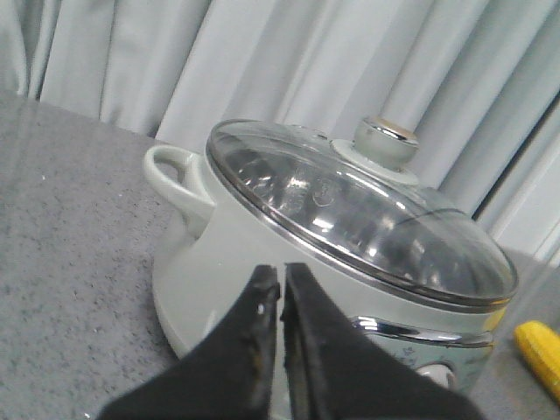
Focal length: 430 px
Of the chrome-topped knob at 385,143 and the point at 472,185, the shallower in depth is the chrome-topped knob at 385,143.
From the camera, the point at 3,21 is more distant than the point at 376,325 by 32.3 cm.
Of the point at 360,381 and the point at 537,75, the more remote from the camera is the point at 537,75.
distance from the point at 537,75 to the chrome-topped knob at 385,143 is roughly 61.6 cm
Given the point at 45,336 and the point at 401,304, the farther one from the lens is the point at 45,336.
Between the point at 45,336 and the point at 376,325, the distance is 21.1 cm.
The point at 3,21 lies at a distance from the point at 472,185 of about 79.5 cm.
